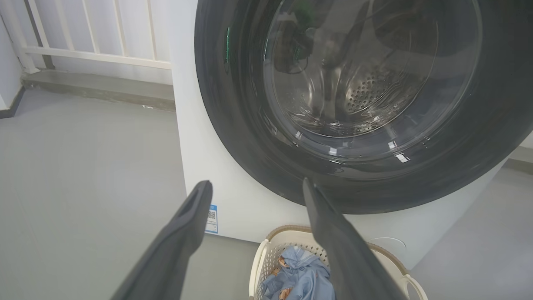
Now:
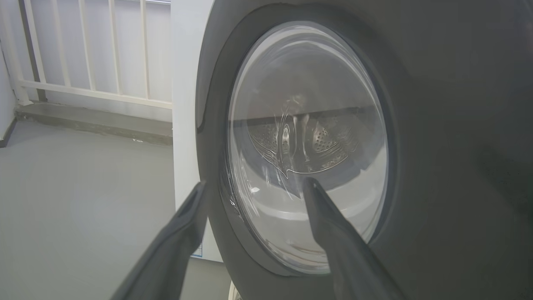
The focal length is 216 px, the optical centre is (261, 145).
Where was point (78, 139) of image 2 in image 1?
[87, 107]
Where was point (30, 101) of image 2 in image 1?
[37, 69]
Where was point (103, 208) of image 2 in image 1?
[113, 179]
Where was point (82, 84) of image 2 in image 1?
[86, 46]
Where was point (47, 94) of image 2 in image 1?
[54, 60]
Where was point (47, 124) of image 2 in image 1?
[55, 92]
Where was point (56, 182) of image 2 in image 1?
[65, 152]
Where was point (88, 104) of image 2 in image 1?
[94, 69]
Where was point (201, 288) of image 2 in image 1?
[217, 267]
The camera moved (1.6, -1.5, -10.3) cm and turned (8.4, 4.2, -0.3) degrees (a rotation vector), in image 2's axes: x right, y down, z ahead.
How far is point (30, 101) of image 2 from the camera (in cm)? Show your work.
Same point in image 1: (37, 69)
Lens distortion: too large to triangulate
Depth ~ 125.0 cm
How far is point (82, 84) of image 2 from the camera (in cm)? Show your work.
Same point in image 1: (86, 46)
Lens distortion: too large to triangulate
Depth ~ 119.3 cm
